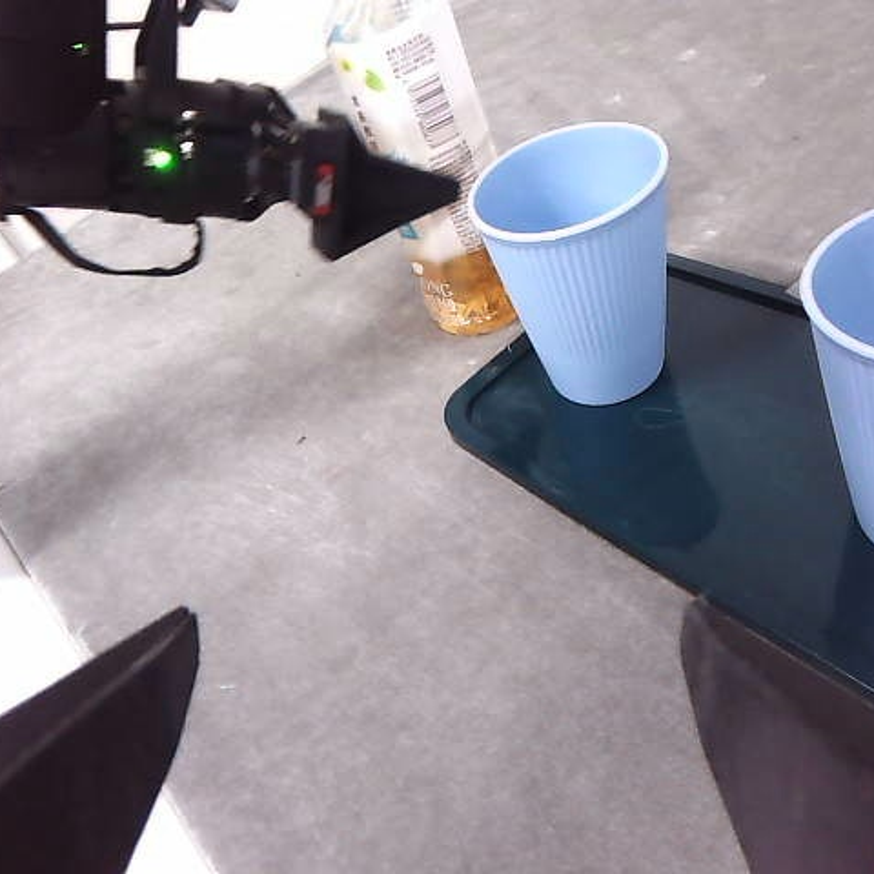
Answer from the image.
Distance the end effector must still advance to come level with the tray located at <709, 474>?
8.3 inches
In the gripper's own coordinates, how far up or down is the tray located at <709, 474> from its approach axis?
2.7 inches down
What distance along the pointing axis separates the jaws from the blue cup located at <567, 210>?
11.3 inches
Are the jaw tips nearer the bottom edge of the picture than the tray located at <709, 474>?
yes
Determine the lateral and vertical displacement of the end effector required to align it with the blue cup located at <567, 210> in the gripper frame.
2.3 inches to the right and 1.2 inches up
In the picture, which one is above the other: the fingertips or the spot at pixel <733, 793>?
the fingertips
